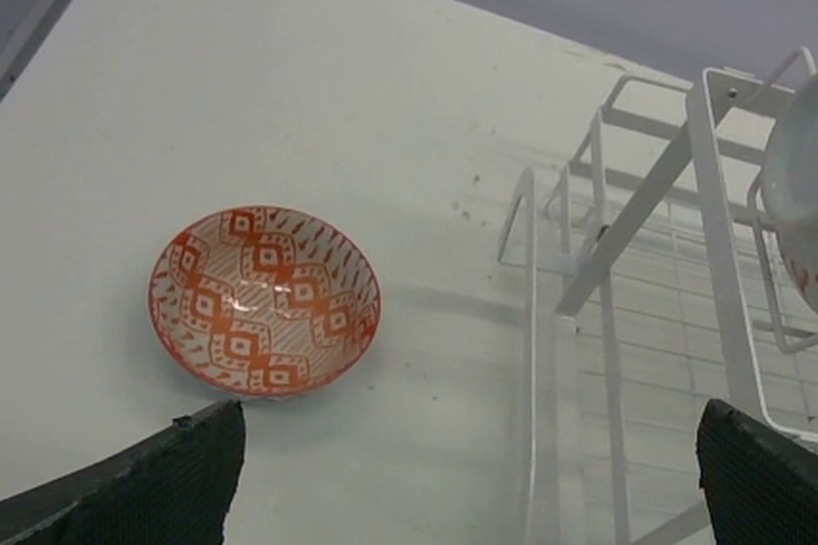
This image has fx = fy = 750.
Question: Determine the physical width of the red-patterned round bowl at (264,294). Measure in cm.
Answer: About 11.8cm.

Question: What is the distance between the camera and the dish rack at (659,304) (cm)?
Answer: About 55.1cm.

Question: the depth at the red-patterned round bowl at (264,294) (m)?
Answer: About 0.442m.

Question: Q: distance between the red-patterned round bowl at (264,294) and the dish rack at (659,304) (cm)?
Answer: About 27.8cm.

